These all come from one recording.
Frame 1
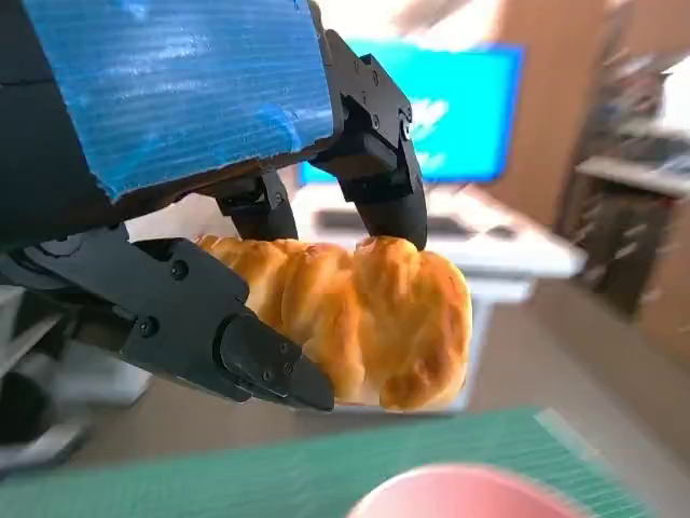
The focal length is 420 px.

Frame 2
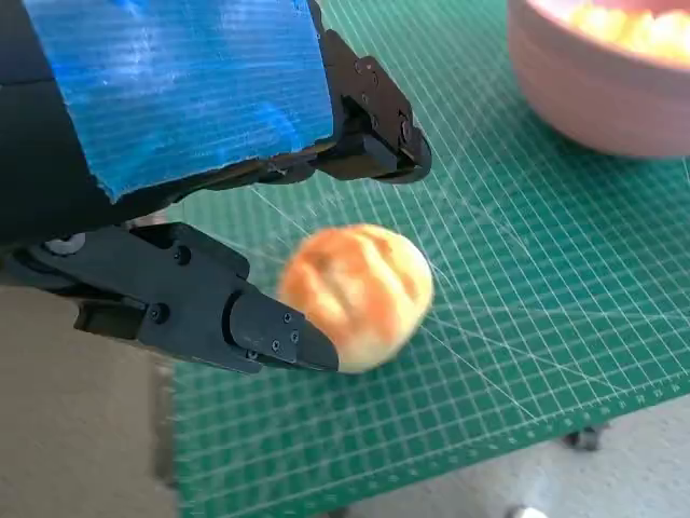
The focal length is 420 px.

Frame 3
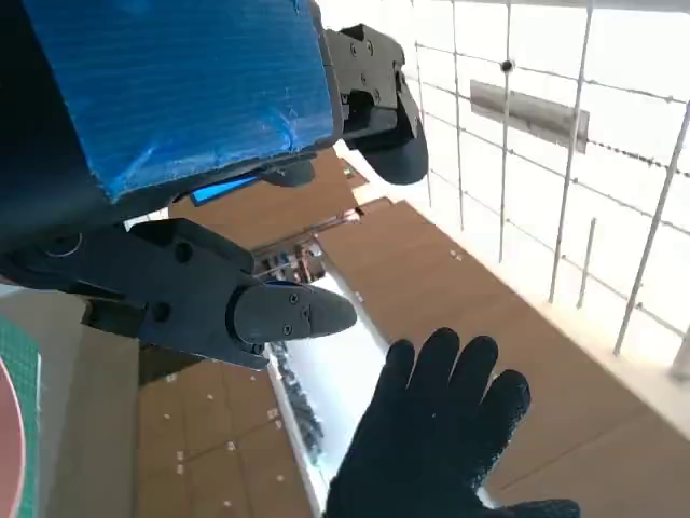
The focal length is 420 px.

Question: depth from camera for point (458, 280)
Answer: Roughly 8.7 feet

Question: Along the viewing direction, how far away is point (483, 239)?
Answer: Roughly 13.1 feet

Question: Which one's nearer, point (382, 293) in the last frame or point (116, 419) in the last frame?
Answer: Point (116, 419) in the last frame

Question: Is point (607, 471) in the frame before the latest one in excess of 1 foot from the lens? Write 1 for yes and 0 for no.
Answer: 0

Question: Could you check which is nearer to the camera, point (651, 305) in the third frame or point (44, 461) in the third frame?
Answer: Point (44, 461) in the third frame

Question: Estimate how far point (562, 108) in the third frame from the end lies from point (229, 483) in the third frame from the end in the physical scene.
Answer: Roughly 8.8 feet

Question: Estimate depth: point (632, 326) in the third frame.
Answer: Roughly 9.1 feet

